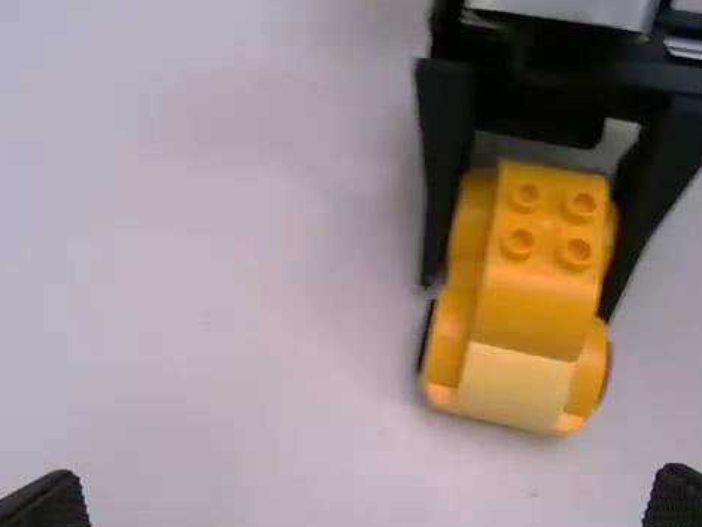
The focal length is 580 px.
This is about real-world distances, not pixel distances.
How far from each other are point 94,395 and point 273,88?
158 mm

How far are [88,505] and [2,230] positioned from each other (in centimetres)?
12.1

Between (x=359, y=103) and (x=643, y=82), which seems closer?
(x=643, y=82)

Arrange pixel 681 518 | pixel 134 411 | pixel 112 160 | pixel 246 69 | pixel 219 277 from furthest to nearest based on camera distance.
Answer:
pixel 246 69, pixel 112 160, pixel 219 277, pixel 134 411, pixel 681 518

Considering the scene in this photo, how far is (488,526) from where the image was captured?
185mm

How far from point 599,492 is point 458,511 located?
0.160 feet

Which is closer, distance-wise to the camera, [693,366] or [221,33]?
[693,366]

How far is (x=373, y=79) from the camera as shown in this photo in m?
0.281

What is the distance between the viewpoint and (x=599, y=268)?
6.47 inches

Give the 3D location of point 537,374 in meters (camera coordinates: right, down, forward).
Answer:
(0.056, 0.033, 0.172)

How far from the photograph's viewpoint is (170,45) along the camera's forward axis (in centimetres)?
29.3

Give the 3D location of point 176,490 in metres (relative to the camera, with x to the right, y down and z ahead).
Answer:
(-0.058, 0.076, 0.191)

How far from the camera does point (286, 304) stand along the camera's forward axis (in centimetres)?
22.4

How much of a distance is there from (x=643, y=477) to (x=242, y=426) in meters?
0.139

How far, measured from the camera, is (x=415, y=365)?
212 millimetres

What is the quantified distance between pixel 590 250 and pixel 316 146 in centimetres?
13.7

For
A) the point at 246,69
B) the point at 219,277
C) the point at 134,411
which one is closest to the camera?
the point at 134,411

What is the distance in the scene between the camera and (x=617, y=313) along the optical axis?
221 millimetres

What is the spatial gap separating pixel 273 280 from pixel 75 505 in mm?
142

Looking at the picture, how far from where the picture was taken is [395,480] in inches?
7.57

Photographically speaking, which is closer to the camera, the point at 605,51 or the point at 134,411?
the point at 605,51

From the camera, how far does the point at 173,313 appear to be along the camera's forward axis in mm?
222

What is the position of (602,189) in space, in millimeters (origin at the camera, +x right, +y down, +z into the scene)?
(77, -23, 177)
